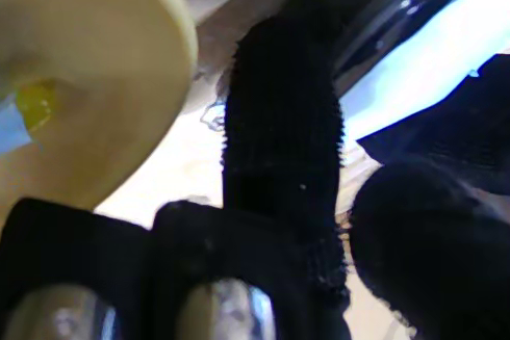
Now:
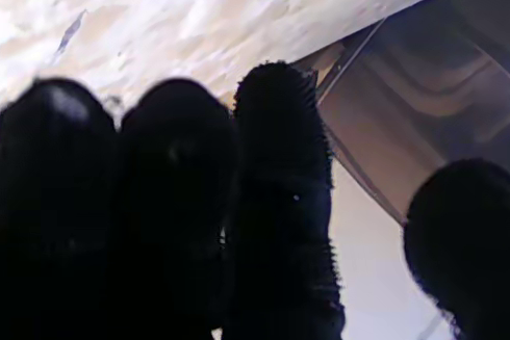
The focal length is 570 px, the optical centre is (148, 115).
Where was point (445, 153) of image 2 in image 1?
out of view
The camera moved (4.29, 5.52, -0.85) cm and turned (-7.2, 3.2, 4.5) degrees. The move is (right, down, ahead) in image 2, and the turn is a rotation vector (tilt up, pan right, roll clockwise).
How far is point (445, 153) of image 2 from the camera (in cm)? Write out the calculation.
In image 1: out of view, so can't triangulate
Depth by eye ≈ 66.3 cm
